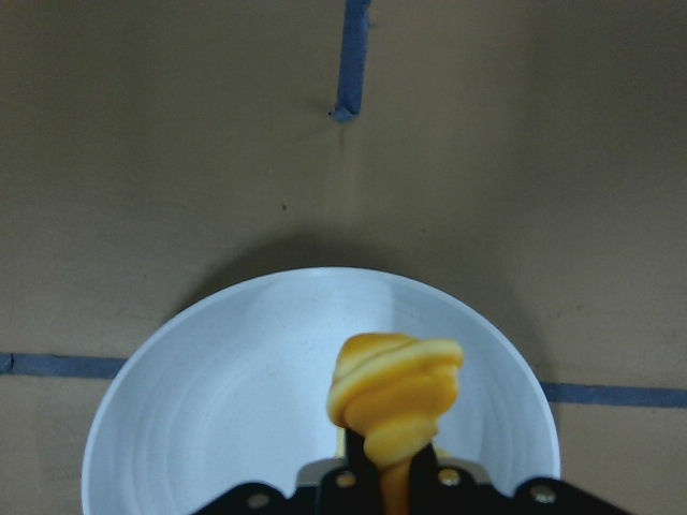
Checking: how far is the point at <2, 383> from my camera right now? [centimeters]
21.7
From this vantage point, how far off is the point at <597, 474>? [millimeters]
247
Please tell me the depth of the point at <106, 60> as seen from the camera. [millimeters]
193
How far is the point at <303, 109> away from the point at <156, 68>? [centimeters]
5.9
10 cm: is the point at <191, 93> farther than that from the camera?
Yes
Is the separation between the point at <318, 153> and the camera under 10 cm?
No
